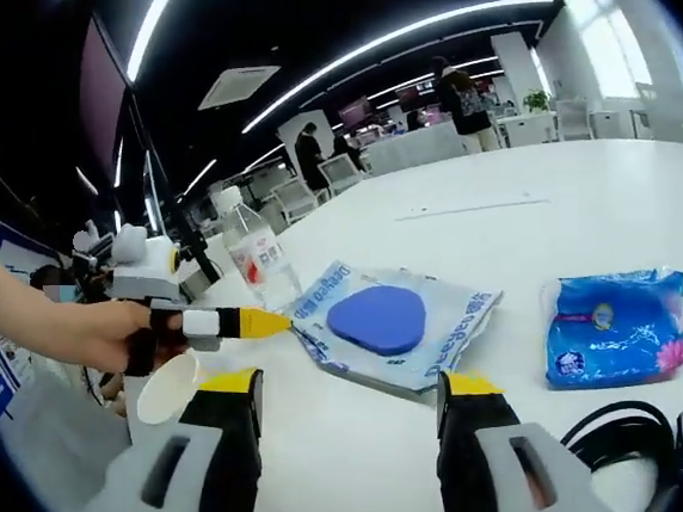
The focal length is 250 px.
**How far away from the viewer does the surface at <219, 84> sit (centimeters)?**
226.2 centimeters

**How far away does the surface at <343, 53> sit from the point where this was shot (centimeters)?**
309.7 centimeters

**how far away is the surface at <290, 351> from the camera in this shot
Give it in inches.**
9.8 inches

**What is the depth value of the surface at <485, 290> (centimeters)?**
18.8 centimeters

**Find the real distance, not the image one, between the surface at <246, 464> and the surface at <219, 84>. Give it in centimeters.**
342.0 centimeters

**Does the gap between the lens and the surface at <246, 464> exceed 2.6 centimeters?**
Yes

